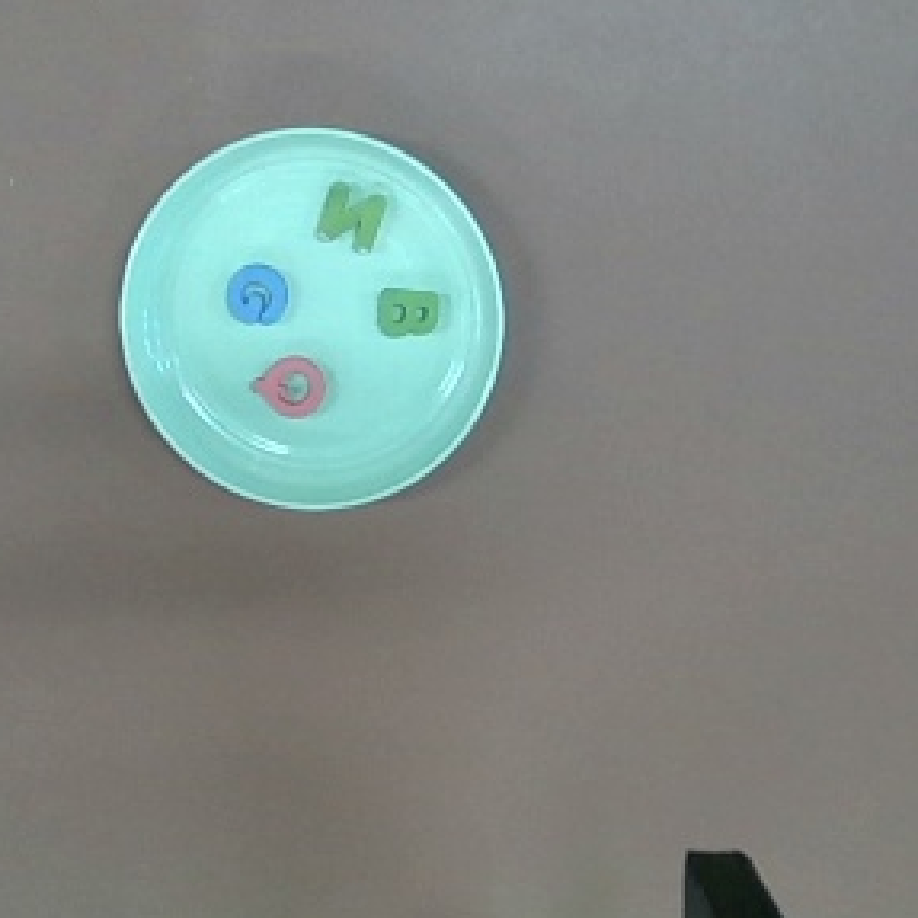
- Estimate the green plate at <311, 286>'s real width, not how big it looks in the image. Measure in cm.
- I'd estimate 19.7 centimeters.
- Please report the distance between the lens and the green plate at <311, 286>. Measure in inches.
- It's roughly 25.8 inches from the lens.
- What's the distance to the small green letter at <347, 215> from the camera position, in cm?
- 64.8 centimeters from the camera.
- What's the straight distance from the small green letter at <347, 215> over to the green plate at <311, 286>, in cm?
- Estimated: 4.1 centimeters.
